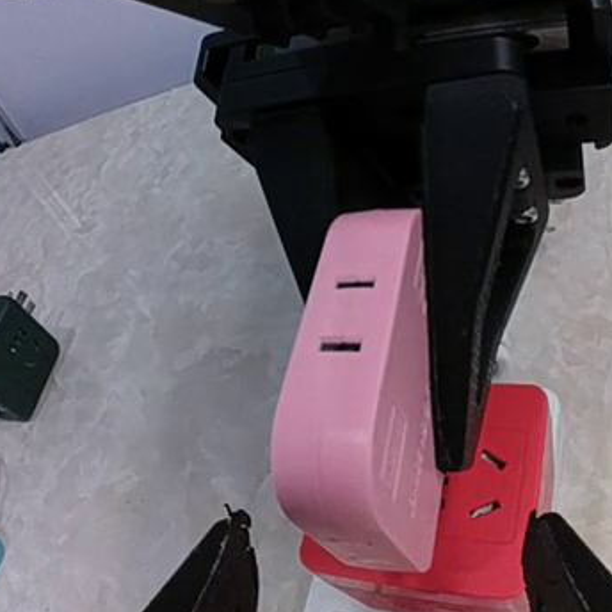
<question>From the camera's view, which way should the red adapter not be slid if it is meant to get closer to the tilted pink plug sideways: right or left?</question>
<answer>right</answer>
<question>Rotate this picture by 180°. Which side is the red adapter on relative to the tilted pink plug, right or left?</question>
<answer>left</answer>
<question>Imagine walking toward the camera from a point far beyond both objects along its line of sight. Which would you reach second, the tilted pink plug or the red adapter?</question>
<answer>the tilted pink plug</answer>
<question>If the two objects were actually the same size, which would look bigger in the image, the tilted pink plug or the red adapter?</question>
<answer>the tilted pink plug</answer>
